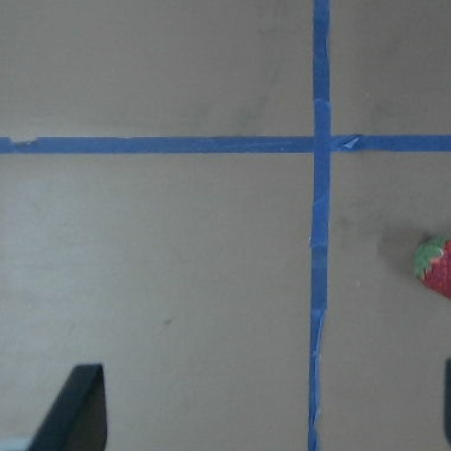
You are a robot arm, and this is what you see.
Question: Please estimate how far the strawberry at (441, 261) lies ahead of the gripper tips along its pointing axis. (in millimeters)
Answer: 156

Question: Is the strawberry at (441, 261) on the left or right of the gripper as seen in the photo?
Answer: right

